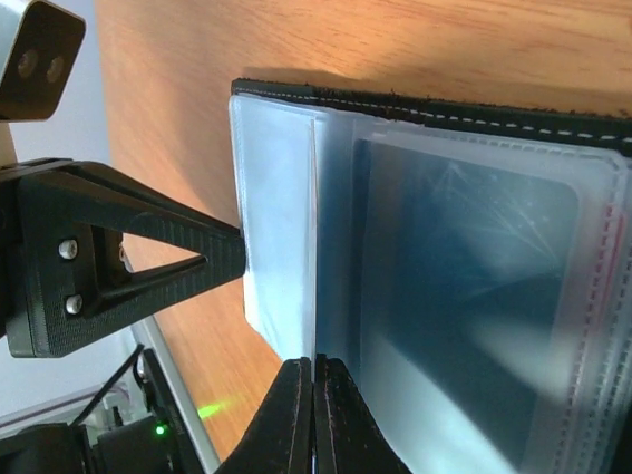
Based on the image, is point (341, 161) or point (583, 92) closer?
point (583, 92)

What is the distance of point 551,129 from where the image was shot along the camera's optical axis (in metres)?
0.070

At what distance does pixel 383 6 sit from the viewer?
10.1 centimetres

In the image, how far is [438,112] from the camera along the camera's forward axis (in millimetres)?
87

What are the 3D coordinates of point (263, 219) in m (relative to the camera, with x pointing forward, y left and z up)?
(0.151, 0.018, 0.006)

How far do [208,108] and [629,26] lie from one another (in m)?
0.174

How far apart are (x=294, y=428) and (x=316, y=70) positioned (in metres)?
0.099

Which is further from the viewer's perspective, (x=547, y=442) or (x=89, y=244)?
(x=89, y=244)

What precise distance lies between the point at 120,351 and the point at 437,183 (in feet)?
2.388

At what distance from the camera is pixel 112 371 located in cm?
71.0

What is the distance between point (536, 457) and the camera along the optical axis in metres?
0.077

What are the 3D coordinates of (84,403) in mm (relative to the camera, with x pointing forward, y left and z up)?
(703, 374, -268)

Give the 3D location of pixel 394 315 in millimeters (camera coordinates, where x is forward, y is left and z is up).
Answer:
(103, -18, -18)

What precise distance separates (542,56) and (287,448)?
0.243ft

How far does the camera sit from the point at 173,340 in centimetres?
37.3

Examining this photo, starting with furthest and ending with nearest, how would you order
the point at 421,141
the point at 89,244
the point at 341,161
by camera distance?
the point at 89,244 → the point at 341,161 → the point at 421,141

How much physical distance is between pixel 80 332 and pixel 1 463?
0.851 feet

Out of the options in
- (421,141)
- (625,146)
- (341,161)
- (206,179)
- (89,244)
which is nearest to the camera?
(625,146)

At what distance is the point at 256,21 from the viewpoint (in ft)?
0.499

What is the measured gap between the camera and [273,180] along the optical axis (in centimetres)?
13.8

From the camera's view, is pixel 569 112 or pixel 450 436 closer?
pixel 569 112

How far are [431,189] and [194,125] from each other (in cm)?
17.5

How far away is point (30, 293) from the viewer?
0.148 meters
